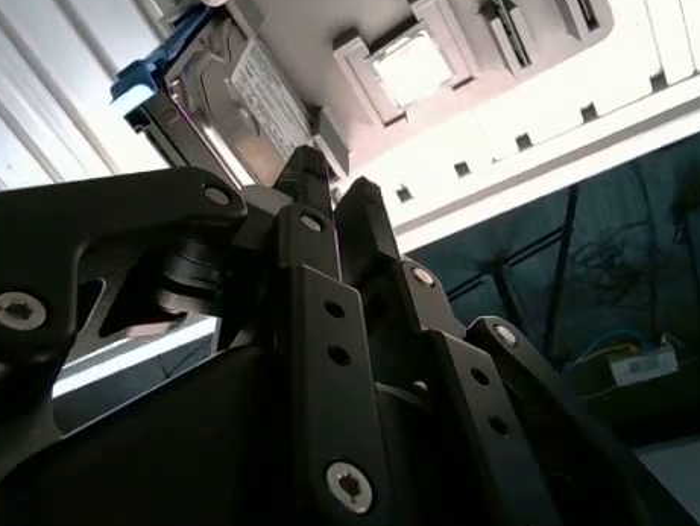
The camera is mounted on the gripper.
### Would you say point 208,87 is behind the white paper label at 268,93, depth-wise, from the camera's view?
no

### What depth would a depth sensor at the camera report for point 240,169? Tell me briefly.
Estimated at 219 mm.

### Verify: point 641,198 has smaller depth from the camera than point 255,72.
no

### How much distance separates the camera from point 129,85? Tell me briefly.
Roughly 189 mm from the viewpoint.

### the depth at point 691,183? Tell me briefly.
Looks like 1366 mm.

